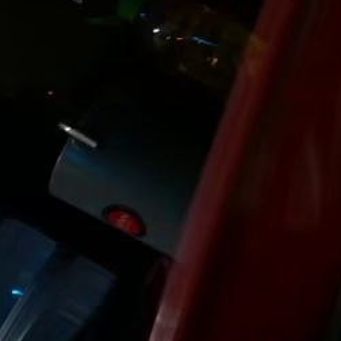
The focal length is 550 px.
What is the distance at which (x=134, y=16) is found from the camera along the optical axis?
1.599 feet

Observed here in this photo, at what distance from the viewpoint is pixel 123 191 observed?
0.524 m

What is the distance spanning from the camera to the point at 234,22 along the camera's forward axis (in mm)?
464

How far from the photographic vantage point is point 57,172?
1.777ft

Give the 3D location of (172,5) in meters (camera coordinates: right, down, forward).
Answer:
(0.003, -0.142, 0.475)

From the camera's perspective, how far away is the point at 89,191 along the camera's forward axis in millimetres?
540

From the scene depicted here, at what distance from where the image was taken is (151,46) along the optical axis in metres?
0.494

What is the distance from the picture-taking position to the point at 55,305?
2.225ft

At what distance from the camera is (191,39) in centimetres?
47.3

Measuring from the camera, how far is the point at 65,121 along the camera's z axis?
16.42 inches
